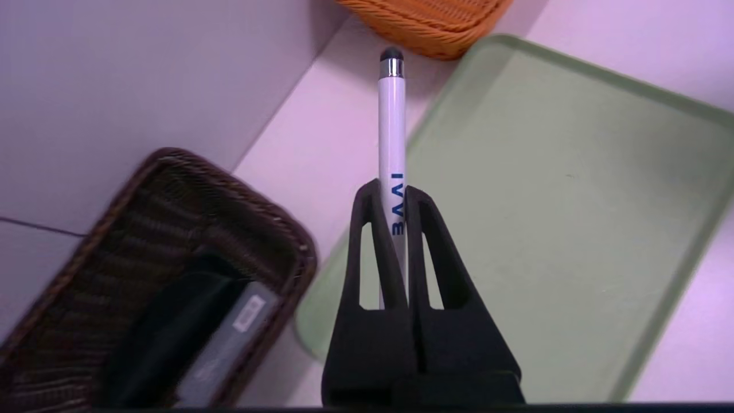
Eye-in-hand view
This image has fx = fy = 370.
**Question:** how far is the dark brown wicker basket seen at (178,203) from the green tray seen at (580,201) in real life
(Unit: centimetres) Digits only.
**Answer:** 38.5

